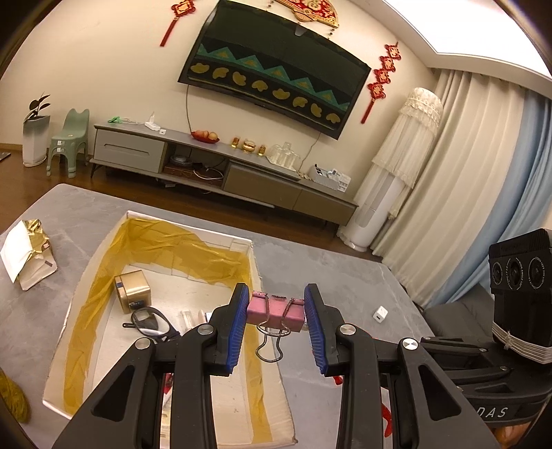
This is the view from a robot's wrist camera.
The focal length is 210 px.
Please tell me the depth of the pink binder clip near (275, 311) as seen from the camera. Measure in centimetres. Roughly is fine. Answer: 11 cm
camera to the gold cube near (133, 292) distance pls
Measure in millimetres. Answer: 252 mm
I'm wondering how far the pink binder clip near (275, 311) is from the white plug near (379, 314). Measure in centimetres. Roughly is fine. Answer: 50 cm
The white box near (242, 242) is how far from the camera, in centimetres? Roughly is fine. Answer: 35 cm
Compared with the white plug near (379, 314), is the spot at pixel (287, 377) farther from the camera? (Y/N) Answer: N
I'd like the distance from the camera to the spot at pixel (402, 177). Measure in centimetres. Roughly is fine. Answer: 159 cm
